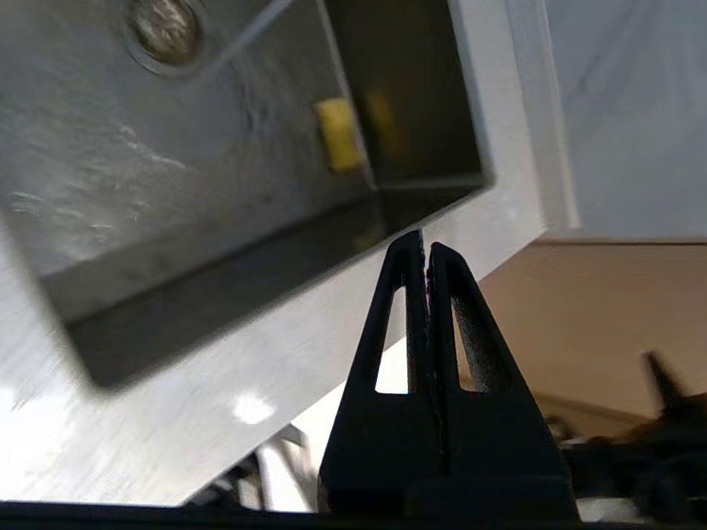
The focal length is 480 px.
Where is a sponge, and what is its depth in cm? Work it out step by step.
Location: (338, 143)
Opposite edges: (329, 99), (349, 171)
Apparent size = √((349 − 329)² + (171 − 99)²) = 75 px
Real size ≈ 11.0 cm
Distance from the camera = focal length × real size / apparent size = 480 × 11.0 / 75 = 70.4 cm
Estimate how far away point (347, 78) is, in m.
0.705
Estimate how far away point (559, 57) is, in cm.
62.5
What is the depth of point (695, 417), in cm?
56.6
